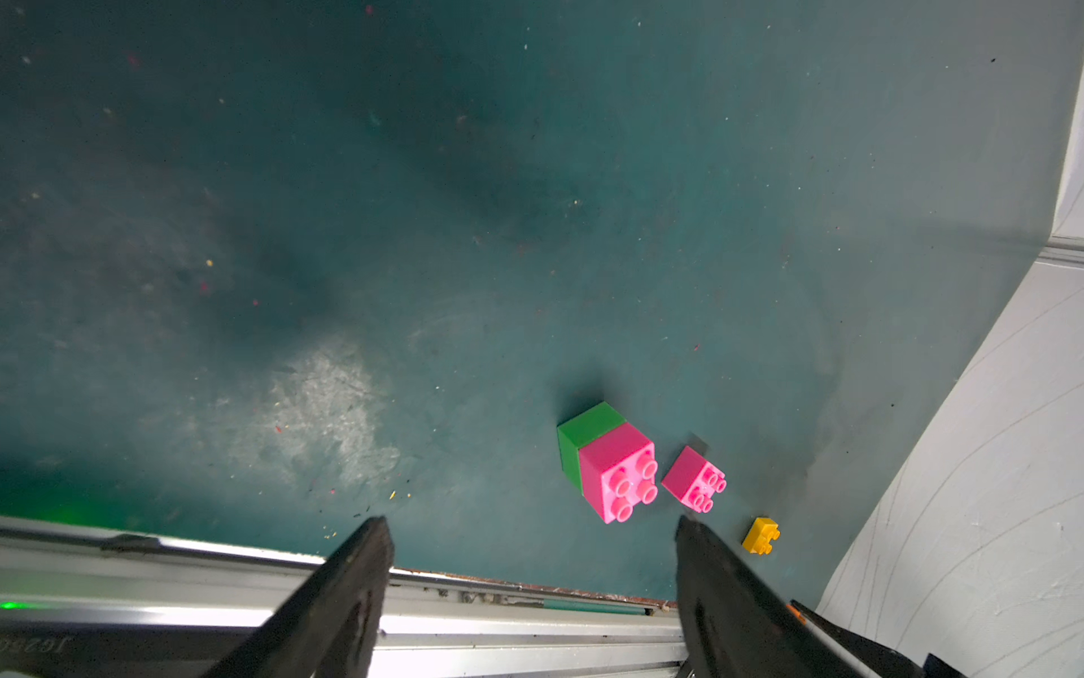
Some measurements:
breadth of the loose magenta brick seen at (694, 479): 3.6 centimeters.
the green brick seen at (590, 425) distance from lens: 19.7 centimeters.
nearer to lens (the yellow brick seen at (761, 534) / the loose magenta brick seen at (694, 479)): The loose magenta brick.
